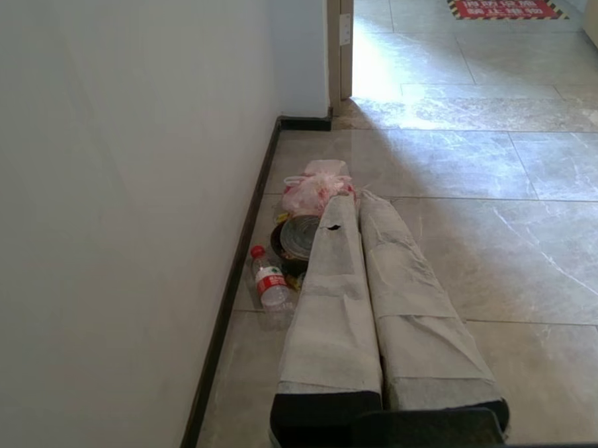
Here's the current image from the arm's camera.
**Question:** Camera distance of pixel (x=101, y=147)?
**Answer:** about 46.5 centimetres

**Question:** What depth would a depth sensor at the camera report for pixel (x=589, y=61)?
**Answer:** about 181.0 centimetres

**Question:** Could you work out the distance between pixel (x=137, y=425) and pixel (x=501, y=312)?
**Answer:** about 71.7 centimetres

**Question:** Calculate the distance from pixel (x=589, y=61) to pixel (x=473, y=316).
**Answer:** about 157.1 centimetres

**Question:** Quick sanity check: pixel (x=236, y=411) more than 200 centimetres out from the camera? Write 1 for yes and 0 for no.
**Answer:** 0

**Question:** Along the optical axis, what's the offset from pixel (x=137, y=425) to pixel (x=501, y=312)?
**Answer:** about 32.3 centimetres

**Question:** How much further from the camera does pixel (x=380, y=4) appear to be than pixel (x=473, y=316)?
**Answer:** about 165.2 centimetres

